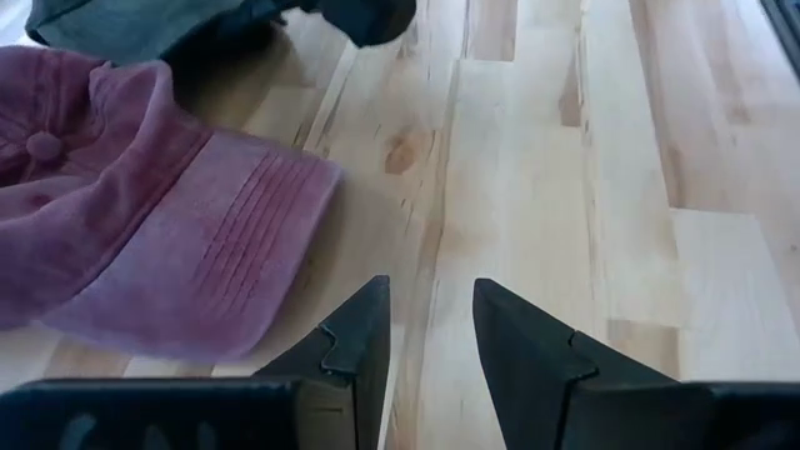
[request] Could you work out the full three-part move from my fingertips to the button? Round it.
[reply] Left: 22 centimeters, up: 2 centimeters, forward: 14 centimeters.
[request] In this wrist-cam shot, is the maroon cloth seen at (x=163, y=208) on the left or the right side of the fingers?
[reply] Left.
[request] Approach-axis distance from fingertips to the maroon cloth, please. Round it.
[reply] 8 centimeters.
